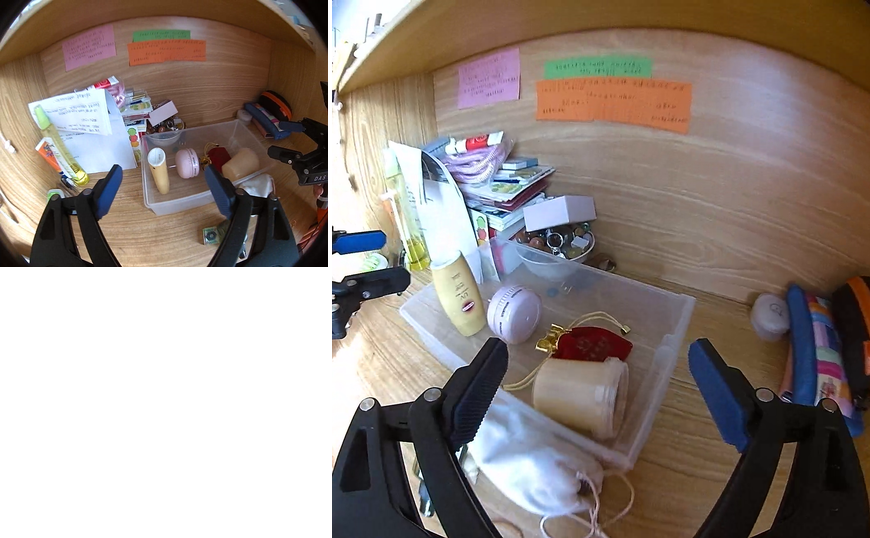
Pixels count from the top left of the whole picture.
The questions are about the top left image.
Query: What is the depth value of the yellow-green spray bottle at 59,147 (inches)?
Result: Approx. 7.4 inches.
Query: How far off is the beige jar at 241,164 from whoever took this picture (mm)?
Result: Approx. 210 millimeters.
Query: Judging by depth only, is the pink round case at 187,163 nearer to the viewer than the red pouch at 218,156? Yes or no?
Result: Yes.
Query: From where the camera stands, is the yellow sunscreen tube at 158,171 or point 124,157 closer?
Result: The yellow sunscreen tube at 158,171.
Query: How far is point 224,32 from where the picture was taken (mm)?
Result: Approx. 248 millimeters.
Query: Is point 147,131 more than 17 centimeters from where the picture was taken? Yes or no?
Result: Yes.
